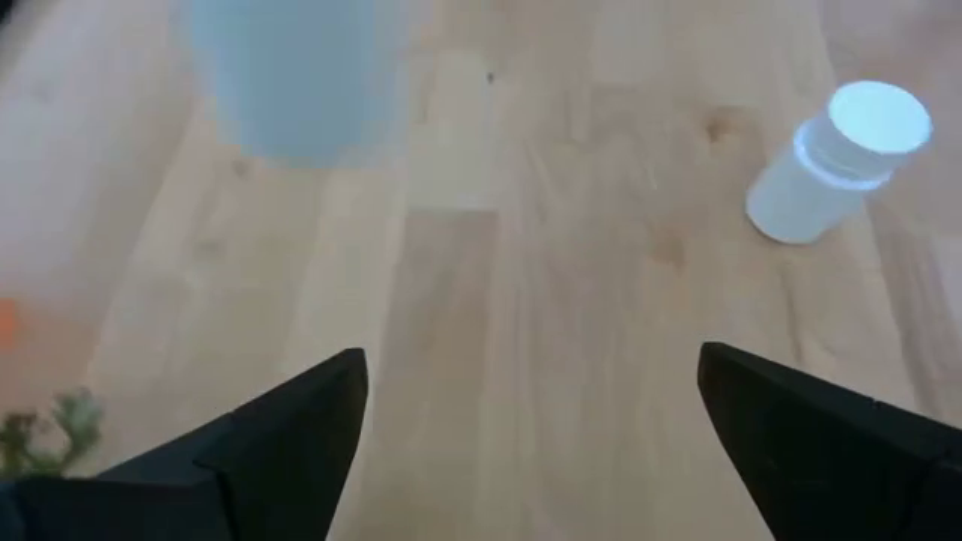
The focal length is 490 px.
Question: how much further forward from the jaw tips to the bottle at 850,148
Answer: 3.6 inches

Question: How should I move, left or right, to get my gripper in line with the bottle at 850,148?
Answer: Right

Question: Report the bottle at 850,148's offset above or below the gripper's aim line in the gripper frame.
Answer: 1.5 inches up

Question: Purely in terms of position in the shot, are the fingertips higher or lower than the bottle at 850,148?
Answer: Lower

